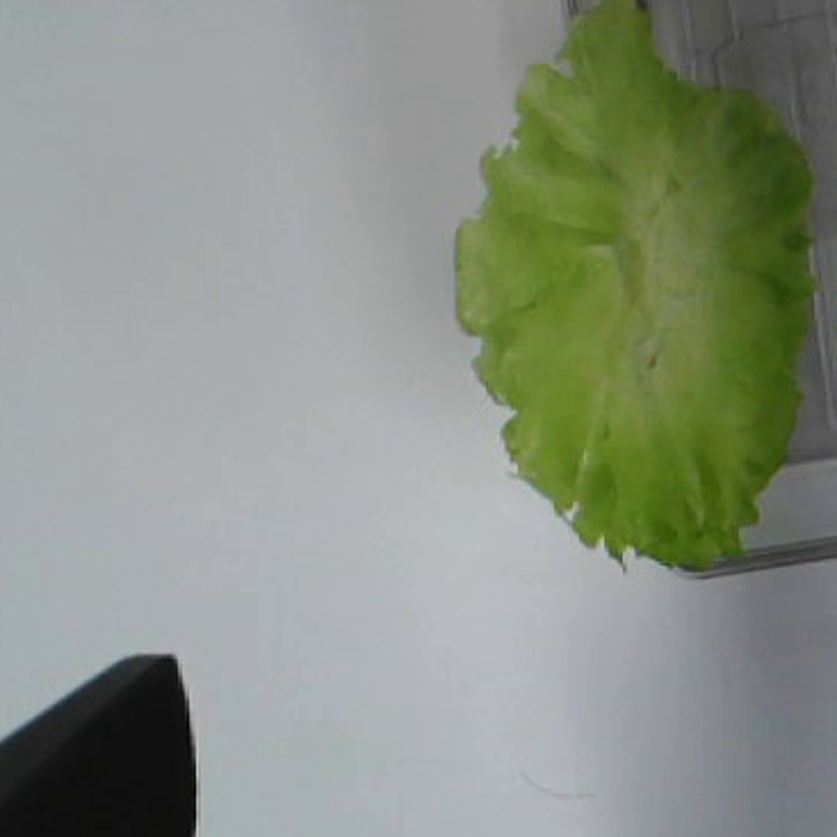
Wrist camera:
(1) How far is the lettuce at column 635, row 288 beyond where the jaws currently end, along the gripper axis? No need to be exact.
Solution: 120 millimetres
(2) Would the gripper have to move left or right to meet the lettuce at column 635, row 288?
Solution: Right
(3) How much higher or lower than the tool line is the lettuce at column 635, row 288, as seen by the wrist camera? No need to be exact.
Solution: 20 millimetres up
